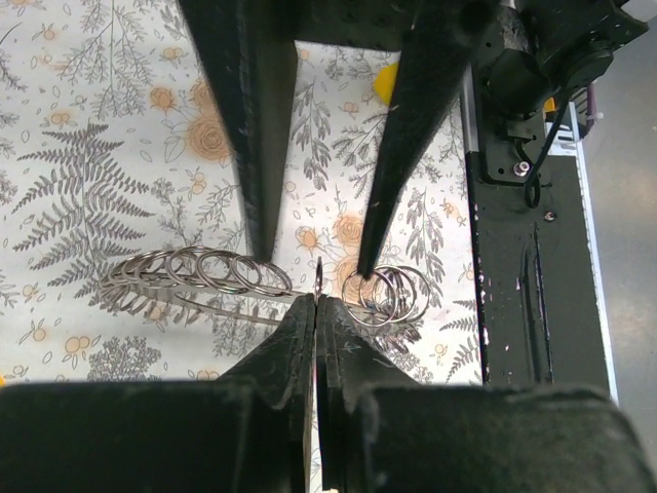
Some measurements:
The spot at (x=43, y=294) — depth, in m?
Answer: 0.322 m from the camera.
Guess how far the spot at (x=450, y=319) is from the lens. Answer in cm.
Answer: Estimated at 38.3 cm.
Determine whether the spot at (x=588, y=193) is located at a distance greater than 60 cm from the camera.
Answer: No
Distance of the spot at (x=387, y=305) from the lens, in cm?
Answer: 37.3 cm, roughly.
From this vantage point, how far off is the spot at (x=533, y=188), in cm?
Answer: It's about 42.5 cm away.
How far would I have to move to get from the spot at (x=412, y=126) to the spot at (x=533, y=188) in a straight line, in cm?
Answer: About 36.5 cm.
